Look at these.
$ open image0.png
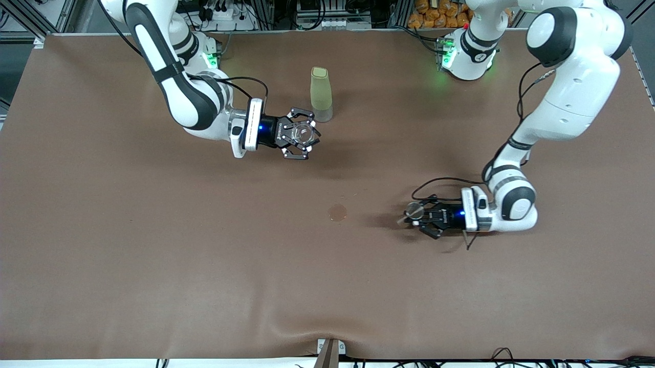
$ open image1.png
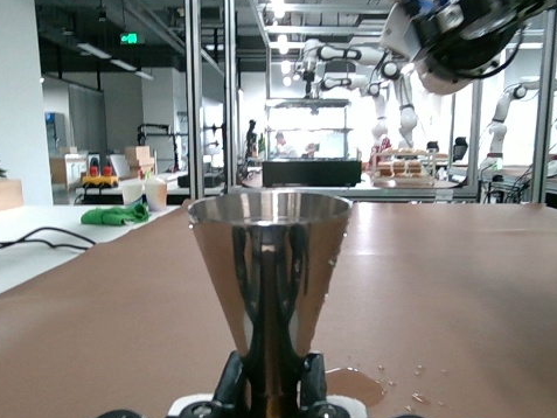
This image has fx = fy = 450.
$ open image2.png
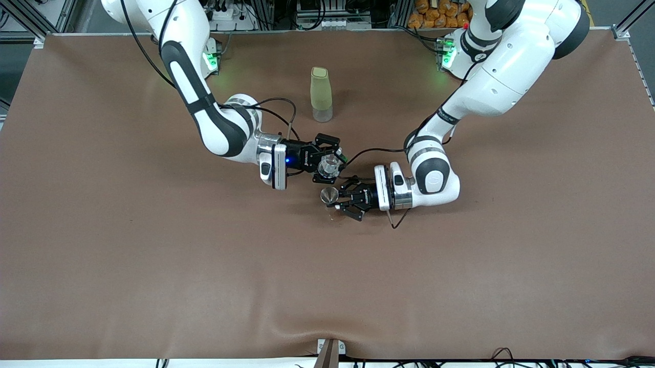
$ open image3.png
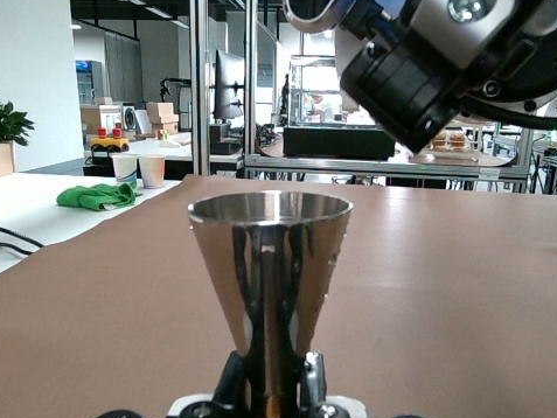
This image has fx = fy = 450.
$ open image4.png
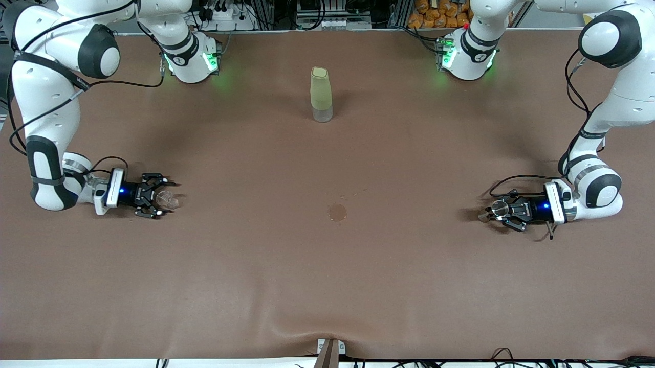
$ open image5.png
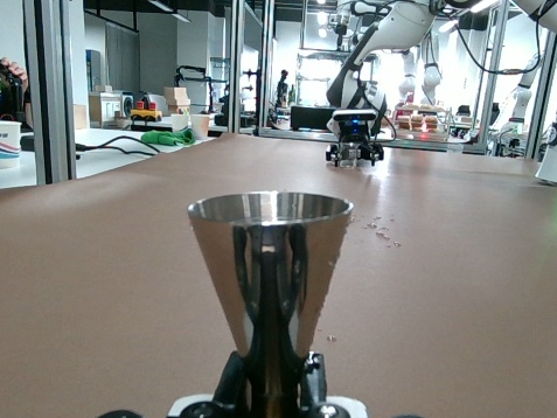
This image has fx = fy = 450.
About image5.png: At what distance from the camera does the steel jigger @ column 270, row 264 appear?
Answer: 11.1 cm.
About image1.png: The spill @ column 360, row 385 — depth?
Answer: 35.5 cm.
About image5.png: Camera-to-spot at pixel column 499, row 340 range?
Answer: 30.8 cm.
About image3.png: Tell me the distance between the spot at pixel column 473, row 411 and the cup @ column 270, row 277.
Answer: 31.3 cm.
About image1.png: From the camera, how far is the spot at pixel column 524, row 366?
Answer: 38.1 cm.
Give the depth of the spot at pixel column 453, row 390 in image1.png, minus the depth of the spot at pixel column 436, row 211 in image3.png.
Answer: -66.9 cm.
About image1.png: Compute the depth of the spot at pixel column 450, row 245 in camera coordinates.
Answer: 86.5 cm.
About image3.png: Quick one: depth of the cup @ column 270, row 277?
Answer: 11.8 cm.
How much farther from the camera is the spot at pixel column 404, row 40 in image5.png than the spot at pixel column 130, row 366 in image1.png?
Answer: 72.7 cm.
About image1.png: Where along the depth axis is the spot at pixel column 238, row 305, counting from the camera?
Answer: 12.4 cm.
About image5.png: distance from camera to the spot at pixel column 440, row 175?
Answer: 110.7 cm.
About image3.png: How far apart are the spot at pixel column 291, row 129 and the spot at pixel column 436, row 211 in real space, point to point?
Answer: 104.8 cm.
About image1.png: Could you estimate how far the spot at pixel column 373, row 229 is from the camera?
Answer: 104.5 cm.
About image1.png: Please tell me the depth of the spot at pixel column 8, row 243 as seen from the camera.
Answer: 91.4 cm.
